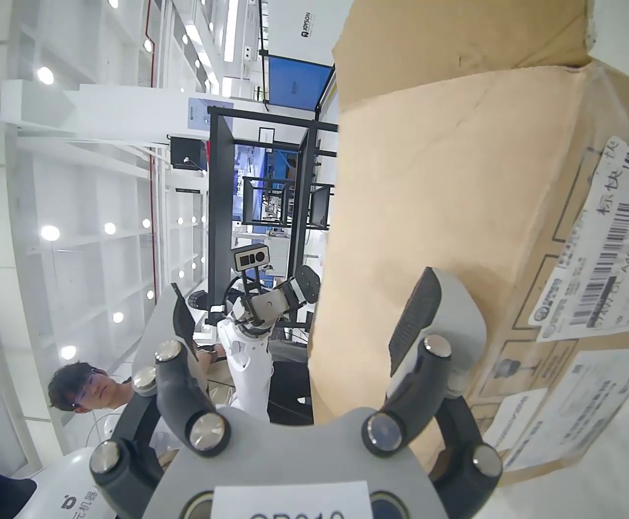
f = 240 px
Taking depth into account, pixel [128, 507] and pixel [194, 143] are 4.23 m apart.
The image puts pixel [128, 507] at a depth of 0.06 m.
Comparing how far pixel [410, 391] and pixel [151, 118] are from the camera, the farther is pixel [151, 118].
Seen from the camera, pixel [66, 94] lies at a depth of 3.03 m.
